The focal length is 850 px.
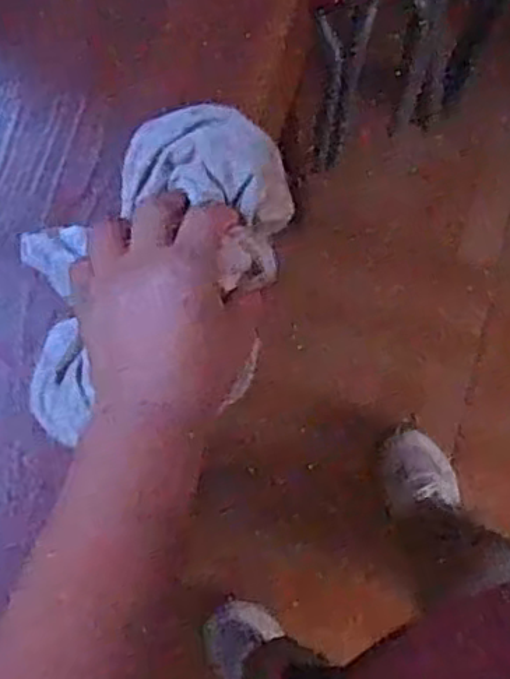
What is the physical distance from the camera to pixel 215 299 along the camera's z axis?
0.438 metres

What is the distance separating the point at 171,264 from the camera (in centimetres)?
42.3

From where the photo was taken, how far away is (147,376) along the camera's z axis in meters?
0.410

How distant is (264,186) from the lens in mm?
472

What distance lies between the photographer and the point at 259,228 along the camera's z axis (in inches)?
18.85

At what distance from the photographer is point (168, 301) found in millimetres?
415
